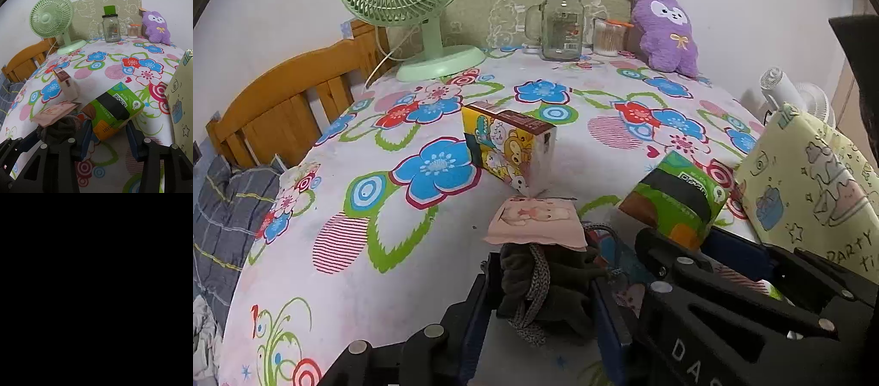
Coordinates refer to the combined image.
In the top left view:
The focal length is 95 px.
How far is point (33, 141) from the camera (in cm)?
9.3
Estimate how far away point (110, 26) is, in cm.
32.0
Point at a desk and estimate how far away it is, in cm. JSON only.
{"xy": [110, 79], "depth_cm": 20.4}
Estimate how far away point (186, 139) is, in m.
0.069
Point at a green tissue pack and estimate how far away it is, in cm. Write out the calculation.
Location: (114, 110)
Endpoints: (92, 124), (135, 95)
Span in the image = √((135 - 92)² + (124 - 95)²) = 52 px
Actual span ≈ 6.5 cm
Distance from the camera = focal length · actual span / span in the image = 95 · 6.5 / 52 = 11.9 cm
